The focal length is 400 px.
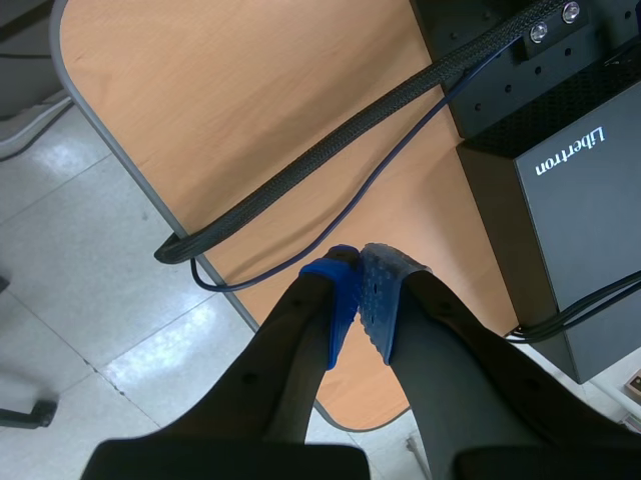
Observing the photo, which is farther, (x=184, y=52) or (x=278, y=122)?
(x=278, y=122)

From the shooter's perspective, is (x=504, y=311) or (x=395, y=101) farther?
(x=504, y=311)

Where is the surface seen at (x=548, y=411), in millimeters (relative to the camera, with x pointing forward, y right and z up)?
(60, 35, -25)

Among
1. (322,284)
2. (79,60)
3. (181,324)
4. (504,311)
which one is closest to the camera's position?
(322,284)

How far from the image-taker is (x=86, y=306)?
41.97 inches

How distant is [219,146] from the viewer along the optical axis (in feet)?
0.975

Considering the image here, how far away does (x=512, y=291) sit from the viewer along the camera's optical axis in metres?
0.400

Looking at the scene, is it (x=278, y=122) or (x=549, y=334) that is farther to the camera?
(x=549, y=334)

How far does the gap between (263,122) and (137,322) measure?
100.1cm

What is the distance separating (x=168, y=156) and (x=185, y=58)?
7.0cm

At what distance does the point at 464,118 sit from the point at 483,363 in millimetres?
304

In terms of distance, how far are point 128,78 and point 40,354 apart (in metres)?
1.125

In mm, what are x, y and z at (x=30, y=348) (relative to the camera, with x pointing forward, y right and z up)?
(1073, -808, -278)

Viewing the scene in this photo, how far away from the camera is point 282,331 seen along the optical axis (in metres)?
0.082

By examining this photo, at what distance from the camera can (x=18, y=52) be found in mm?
517

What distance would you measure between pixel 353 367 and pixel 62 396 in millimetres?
1137

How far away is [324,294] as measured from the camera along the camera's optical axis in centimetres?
9.8

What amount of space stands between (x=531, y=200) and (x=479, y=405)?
260 millimetres

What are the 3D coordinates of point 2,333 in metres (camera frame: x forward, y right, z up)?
(1.039, -0.857, -0.229)

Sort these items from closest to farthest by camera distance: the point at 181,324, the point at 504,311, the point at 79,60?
the point at 79,60
the point at 504,311
the point at 181,324

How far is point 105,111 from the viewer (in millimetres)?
272

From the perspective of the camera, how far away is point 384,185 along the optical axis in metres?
0.340

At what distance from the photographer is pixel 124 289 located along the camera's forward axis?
3.523ft
